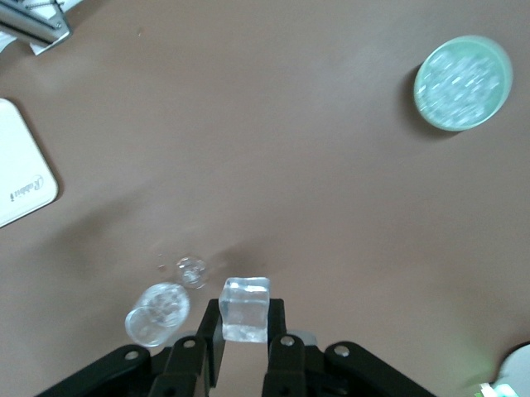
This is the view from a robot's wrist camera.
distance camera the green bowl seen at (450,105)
Close to 0.506 m.
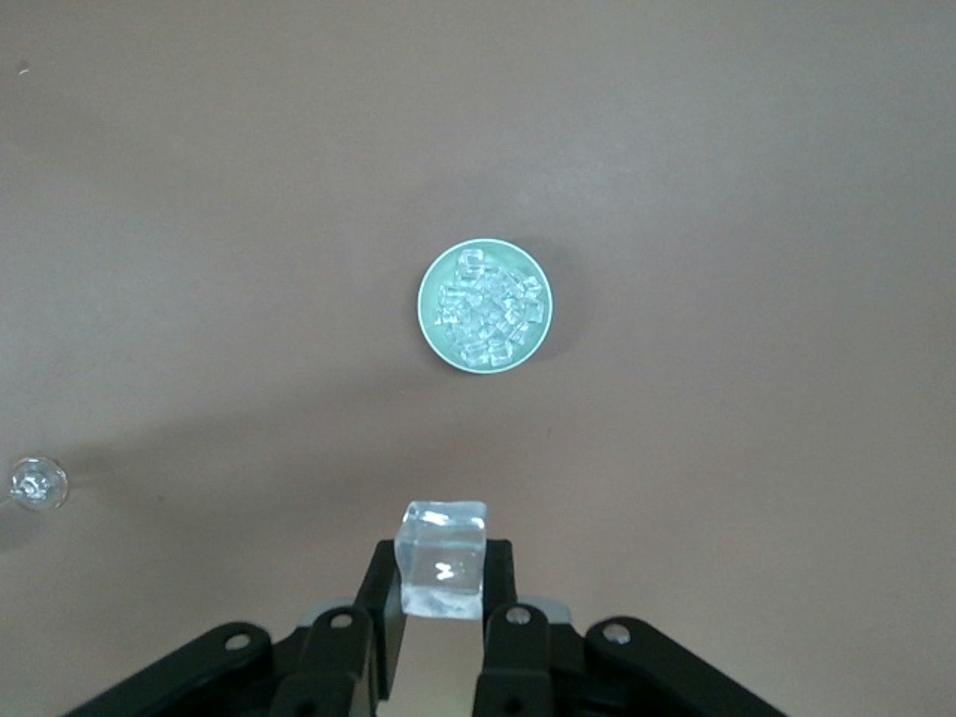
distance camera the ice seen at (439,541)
Close to 0.149 m.
